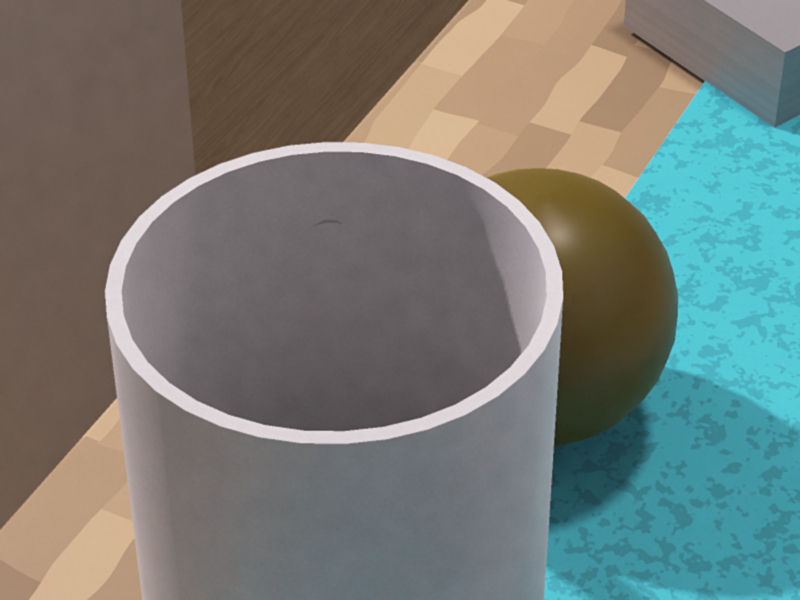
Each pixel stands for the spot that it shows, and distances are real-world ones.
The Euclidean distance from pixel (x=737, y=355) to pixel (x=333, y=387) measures 12.7 cm.
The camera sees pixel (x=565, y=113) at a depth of 63.6 cm.
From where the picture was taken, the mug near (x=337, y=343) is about 47.0 cm away.
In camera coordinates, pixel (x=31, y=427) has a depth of 164.5 cm.
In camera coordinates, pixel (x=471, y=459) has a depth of 38.8 cm.
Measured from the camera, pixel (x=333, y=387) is 47.9 cm away.
